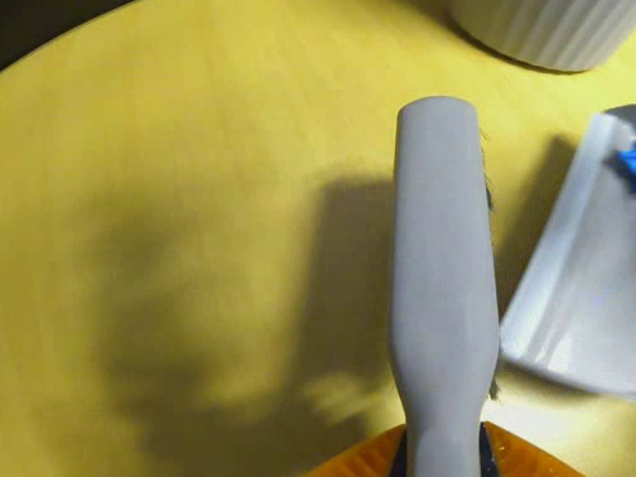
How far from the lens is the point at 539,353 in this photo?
0.621ft

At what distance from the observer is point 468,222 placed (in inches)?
4.92

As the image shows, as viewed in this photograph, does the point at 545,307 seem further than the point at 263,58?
No

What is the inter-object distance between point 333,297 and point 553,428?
15.6 centimetres

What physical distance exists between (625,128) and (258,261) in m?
0.286

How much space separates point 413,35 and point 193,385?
340 mm

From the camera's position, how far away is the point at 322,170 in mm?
257

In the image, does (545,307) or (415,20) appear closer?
(545,307)

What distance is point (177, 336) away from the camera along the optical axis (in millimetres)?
228

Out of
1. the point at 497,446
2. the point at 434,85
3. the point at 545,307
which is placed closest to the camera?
the point at 497,446

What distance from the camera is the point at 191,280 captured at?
0.239 metres

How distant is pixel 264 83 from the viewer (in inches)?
11.45

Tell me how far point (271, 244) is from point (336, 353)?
82 mm

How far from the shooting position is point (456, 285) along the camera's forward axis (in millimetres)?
116

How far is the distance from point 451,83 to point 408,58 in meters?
0.045

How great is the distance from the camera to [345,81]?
0.285 meters

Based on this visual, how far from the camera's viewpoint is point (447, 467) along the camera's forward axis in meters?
0.093

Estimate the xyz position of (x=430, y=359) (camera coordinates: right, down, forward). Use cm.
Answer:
(3.1, 4.0, 11.0)

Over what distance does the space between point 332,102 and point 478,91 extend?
11.4 centimetres

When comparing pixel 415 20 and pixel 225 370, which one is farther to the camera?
pixel 415 20

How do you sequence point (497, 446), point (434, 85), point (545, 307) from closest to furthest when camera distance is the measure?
point (497, 446), point (545, 307), point (434, 85)

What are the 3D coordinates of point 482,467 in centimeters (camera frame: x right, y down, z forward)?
(4.4, 8.0, 9.7)

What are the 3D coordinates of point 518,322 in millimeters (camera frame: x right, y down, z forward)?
(105, 52, 191)
